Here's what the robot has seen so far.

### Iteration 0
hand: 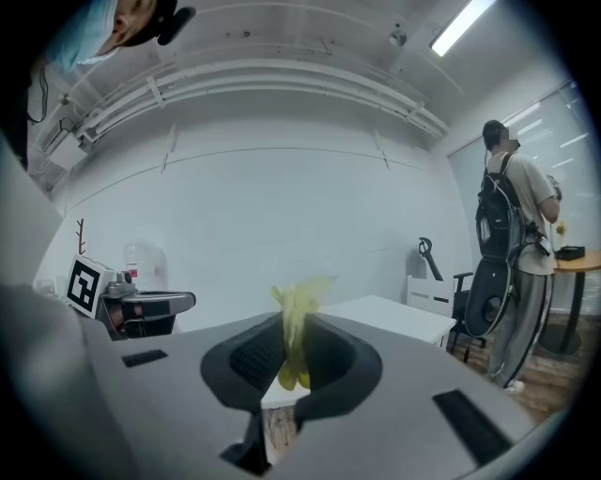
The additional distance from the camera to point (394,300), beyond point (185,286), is 0.304 meters.
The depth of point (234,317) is 1.001 meters.

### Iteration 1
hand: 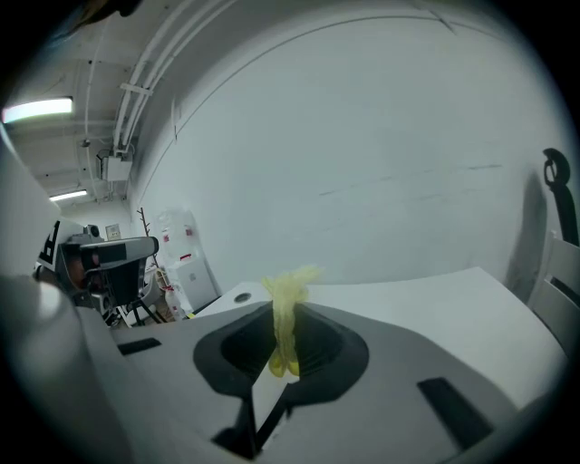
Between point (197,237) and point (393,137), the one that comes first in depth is point (393,137).
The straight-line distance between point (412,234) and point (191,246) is 1.589 meters.

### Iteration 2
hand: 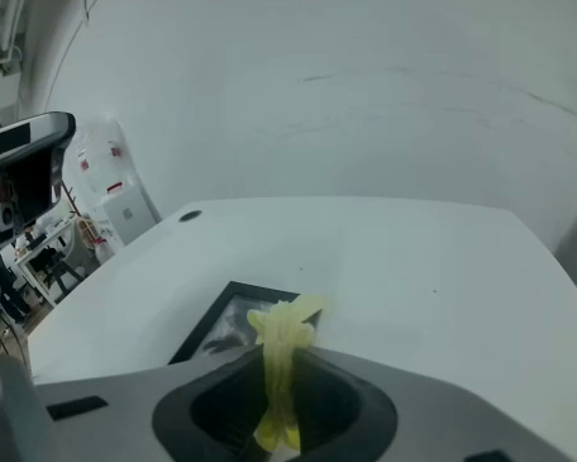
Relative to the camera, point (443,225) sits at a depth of 0.285 meters.
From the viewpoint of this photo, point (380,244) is 0.269 meters away.
